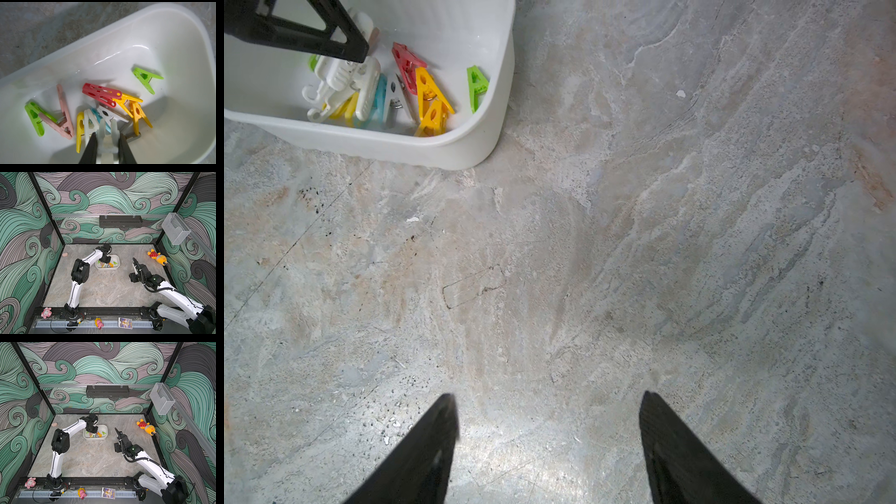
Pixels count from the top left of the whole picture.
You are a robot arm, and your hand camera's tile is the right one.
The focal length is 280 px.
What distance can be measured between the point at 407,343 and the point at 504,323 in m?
0.083

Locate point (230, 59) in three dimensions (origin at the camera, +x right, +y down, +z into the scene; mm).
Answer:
(-287, -155, 227)

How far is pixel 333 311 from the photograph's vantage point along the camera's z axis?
9.19 inches

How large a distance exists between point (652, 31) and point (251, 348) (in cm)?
46.1

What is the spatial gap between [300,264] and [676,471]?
1.035 ft

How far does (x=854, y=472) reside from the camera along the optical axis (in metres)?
0.220

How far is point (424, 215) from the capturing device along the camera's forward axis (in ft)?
0.826

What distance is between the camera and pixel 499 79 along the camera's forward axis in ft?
0.687

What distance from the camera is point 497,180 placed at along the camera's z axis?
0.849 ft

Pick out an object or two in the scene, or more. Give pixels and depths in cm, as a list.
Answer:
- worktop (699, 218): 25.4 cm

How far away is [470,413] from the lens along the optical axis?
221 mm

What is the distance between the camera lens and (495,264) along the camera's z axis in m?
0.244

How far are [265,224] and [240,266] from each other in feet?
0.133

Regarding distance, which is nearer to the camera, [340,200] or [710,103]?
[340,200]

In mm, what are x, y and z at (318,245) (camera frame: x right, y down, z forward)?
(-221, -6, 245)

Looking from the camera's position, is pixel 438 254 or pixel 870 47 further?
pixel 870 47

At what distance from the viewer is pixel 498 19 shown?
0.271 m

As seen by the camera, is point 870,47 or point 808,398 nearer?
point 808,398
